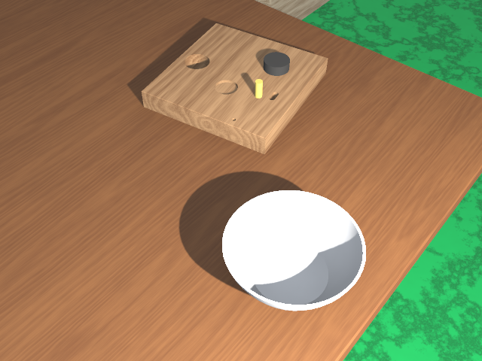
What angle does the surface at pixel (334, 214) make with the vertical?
Approximately 22 degrees
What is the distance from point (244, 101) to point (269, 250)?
Approximately 0.231m
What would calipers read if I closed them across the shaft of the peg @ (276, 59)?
Approximately 0.037m
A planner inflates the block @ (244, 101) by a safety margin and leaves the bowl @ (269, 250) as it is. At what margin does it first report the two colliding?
Approximately 0.118m
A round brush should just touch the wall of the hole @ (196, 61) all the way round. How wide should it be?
Approximately 0.037m
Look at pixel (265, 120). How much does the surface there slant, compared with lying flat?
Approximately 0 degrees
